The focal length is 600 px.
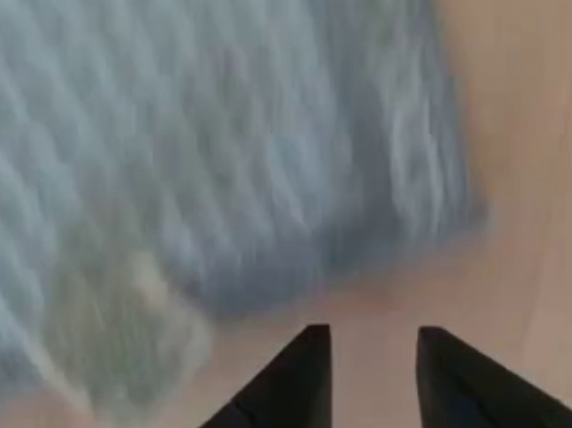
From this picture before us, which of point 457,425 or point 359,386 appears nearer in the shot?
point 457,425

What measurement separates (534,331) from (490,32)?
0.197 feet

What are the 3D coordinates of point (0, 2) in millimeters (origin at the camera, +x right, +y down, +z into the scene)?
(-41, -30, 92)

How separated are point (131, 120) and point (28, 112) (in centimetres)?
1.5

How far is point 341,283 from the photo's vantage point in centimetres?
11.1

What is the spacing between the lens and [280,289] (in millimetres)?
110

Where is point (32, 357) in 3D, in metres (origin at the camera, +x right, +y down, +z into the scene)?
(-0.045, 0.026, 0.109)

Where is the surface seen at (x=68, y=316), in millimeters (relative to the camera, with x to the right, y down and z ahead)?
(-38, 18, 107)

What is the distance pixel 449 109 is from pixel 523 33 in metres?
0.017

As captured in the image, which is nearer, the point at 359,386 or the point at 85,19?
the point at 85,19

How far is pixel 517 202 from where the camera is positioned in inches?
4.34

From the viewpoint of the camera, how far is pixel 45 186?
0.100 meters

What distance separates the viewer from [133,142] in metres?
0.100

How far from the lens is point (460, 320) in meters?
0.116

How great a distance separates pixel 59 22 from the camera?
3.69 inches

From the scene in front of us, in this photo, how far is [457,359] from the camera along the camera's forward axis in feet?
0.295

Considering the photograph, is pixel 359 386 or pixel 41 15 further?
pixel 359 386

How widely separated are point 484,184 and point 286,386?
0.055 m

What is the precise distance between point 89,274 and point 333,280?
43mm

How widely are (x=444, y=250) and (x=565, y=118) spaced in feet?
0.106

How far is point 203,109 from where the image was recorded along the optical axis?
9.9 cm
